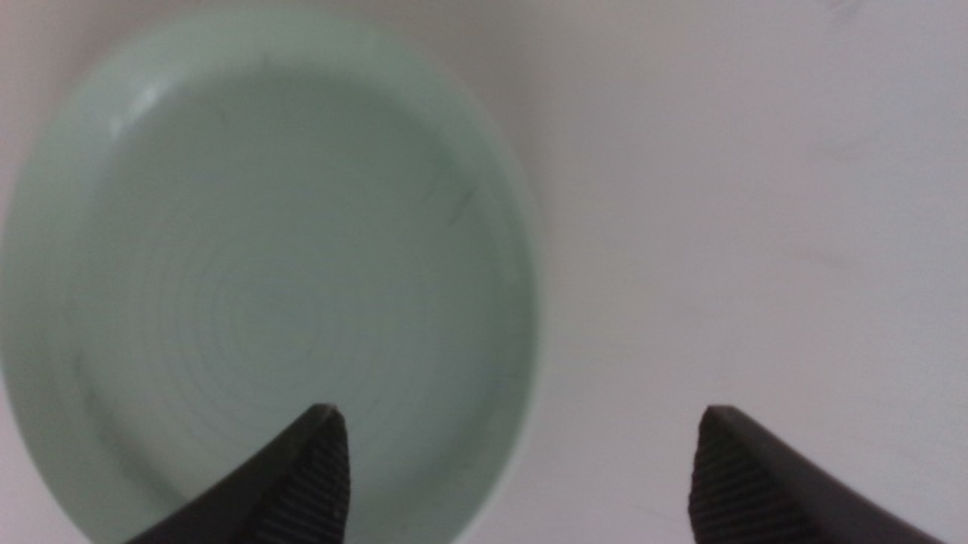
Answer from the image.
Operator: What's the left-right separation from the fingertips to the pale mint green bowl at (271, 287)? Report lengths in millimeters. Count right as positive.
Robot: -75
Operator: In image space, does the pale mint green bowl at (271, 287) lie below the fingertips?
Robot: no
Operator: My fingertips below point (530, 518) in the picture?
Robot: no
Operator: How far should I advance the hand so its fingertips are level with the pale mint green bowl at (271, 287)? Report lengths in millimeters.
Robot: 106
